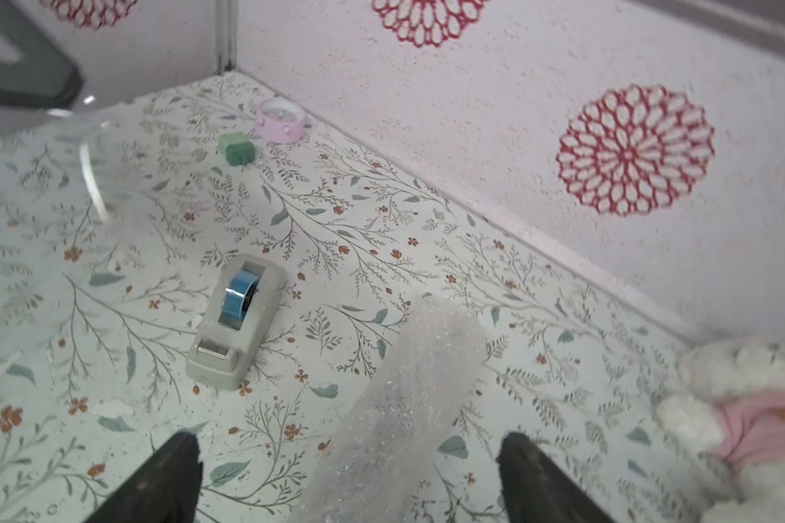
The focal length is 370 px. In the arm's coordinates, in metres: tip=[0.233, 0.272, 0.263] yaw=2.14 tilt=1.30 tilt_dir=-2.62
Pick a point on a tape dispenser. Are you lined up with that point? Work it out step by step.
Tape dispenser: pixel (241, 311)
Where the gripper would land if lowered straight down: below the picture
Error right in the picture ≈ -0.075 m
Error up in the picture ≈ 0.183 m
Picture right, in the arm's axes = (cos(yaw), sin(yaw)) = (cos(2.14), sin(2.14)) = (-0.539, 0.842)
Picture up, in the arm's axes = (-sin(yaw), cos(yaw)) = (-0.842, -0.539)
Move = error right · picture right + error up · picture up = -0.075 · (-0.539, 0.842) + 0.183 · (-0.842, -0.539) = (-0.114, -0.162) m
New position = tip + move = (0.233, 0.272) + (-0.114, -0.162) = (0.119, 0.110) m
Distance to move = √((-0.114)² + (-0.162)²) = 0.198 m
Lined up (within 0.02 m)? 0.198 ≥ 0.02, so no
